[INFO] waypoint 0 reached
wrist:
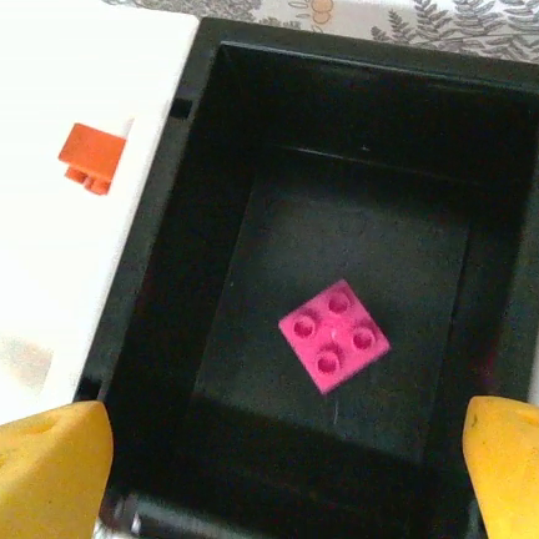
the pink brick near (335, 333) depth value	194 mm
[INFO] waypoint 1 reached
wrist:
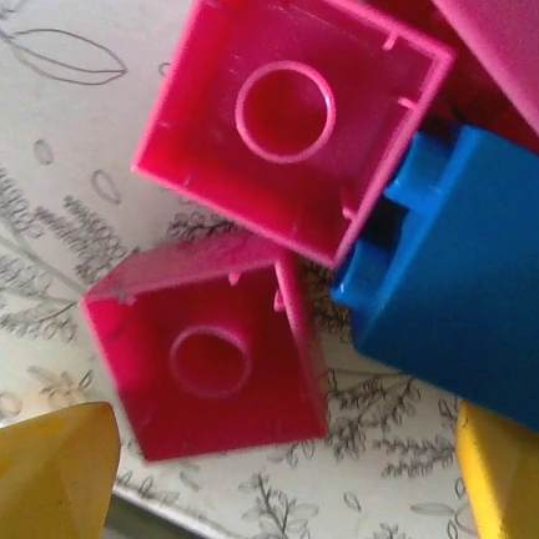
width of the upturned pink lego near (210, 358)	33 mm
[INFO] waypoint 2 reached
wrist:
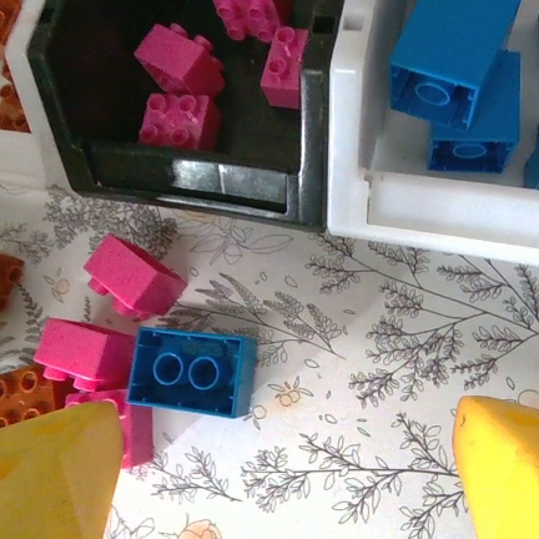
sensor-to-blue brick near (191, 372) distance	198 mm
